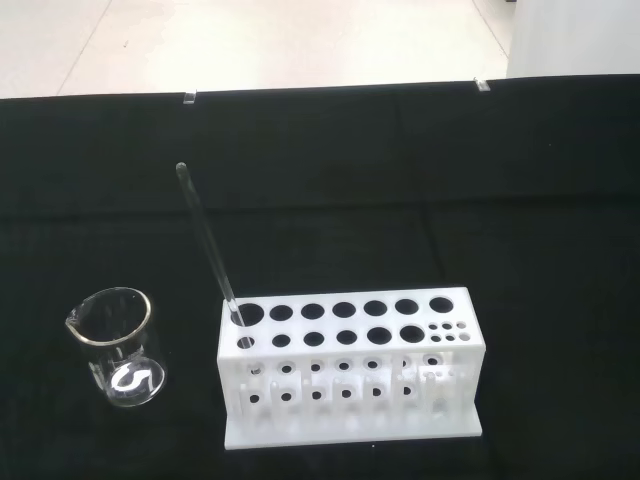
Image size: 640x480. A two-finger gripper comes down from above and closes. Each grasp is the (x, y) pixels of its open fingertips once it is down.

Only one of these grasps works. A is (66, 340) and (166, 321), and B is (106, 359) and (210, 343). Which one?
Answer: A

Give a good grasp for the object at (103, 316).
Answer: [[65, 355], [166, 318]]

